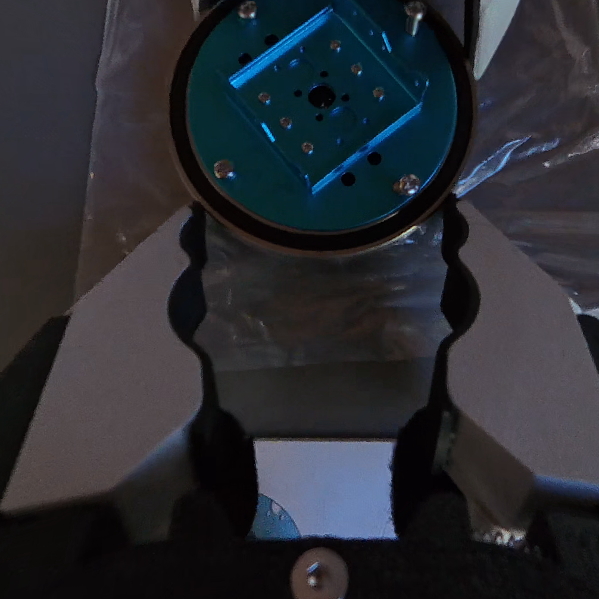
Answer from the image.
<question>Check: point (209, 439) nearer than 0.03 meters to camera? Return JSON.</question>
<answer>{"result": false}</answer>
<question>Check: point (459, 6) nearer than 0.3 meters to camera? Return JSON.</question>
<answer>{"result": true}</answer>
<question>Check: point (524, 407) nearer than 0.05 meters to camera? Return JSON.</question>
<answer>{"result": false}</answer>
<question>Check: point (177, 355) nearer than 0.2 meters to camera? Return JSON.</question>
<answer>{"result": true}</answer>
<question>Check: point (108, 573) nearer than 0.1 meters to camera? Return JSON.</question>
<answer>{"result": true}</answer>
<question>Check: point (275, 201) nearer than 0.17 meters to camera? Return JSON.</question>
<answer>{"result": true}</answer>
